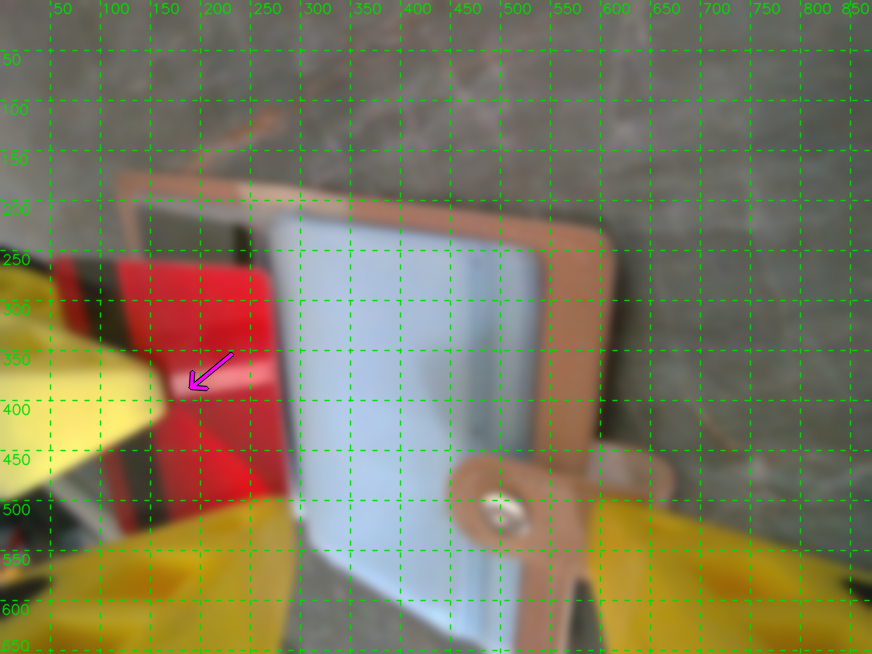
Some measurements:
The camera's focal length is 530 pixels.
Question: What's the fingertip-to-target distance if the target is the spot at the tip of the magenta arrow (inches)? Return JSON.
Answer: {"result_in": 3.1}

